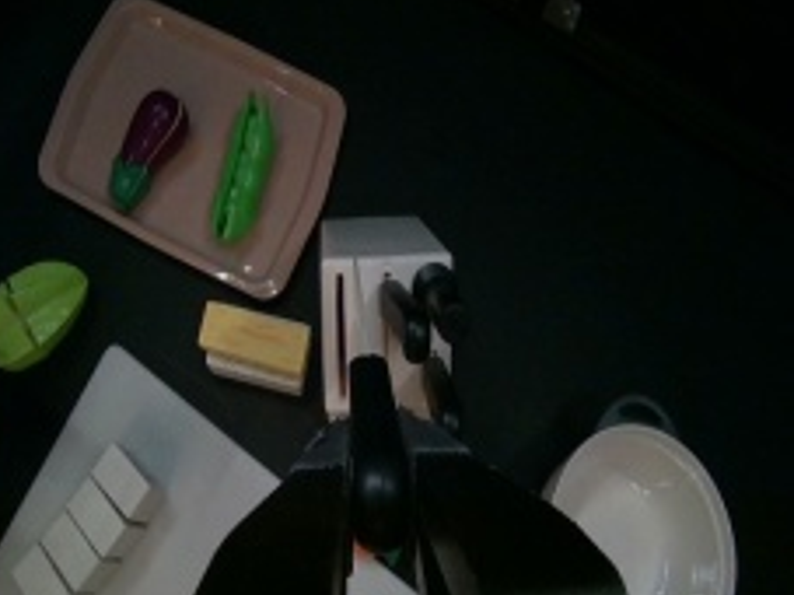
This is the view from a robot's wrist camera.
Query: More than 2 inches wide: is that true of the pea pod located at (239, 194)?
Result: Nope
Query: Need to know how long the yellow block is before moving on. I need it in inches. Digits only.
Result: 3.1
